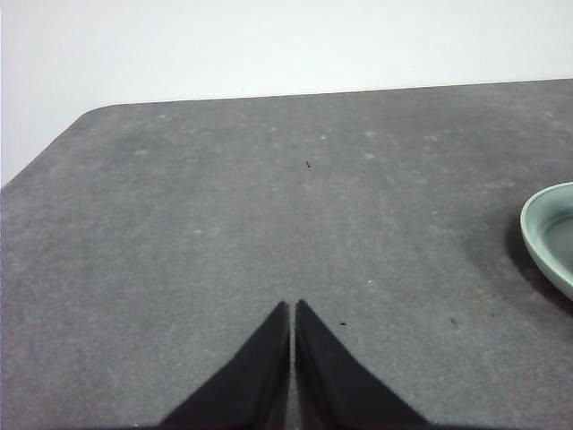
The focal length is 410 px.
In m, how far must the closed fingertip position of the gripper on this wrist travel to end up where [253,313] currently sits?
0.166

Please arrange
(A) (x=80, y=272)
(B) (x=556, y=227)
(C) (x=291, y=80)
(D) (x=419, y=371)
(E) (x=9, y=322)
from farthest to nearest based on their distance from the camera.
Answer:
(C) (x=291, y=80) > (B) (x=556, y=227) > (A) (x=80, y=272) > (E) (x=9, y=322) > (D) (x=419, y=371)

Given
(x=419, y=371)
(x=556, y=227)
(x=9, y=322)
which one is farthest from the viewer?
(x=556, y=227)

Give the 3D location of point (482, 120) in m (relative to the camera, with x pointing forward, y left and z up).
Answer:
(0.567, -0.262, 0.132)

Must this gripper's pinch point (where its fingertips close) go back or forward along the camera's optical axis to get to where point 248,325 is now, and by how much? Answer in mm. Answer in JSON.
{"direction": "forward", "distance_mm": 150}

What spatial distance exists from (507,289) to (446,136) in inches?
11.15

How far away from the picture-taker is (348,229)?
14.24 inches

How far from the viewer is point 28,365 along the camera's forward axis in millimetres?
253

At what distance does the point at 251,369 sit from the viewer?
0.083 meters

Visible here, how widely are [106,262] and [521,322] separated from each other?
12.25 inches

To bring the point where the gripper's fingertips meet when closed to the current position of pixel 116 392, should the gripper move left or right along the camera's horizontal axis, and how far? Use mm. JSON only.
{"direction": "left", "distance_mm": 102}

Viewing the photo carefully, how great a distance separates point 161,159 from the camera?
1.644 feet

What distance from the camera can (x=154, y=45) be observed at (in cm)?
64.0

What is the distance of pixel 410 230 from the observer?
357 millimetres

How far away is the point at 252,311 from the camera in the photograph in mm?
284

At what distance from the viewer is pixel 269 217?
38.3cm

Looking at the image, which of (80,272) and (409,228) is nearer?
(80,272)

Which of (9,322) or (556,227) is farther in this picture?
(556,227)

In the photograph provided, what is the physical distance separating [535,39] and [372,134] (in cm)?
36.9

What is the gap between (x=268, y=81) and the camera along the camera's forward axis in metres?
0.679

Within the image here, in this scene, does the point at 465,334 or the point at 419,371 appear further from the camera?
the point at 465,334

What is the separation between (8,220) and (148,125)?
10.07 inches

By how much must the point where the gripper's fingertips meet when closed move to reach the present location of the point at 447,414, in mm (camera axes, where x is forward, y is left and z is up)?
(95, -81, -76)

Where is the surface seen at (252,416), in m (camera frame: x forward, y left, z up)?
(0.069, 0.007, -0.034)

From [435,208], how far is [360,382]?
0.333m

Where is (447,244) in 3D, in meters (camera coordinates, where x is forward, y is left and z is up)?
(0.339, -0.128, -0.024)

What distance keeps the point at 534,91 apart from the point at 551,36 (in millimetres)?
99
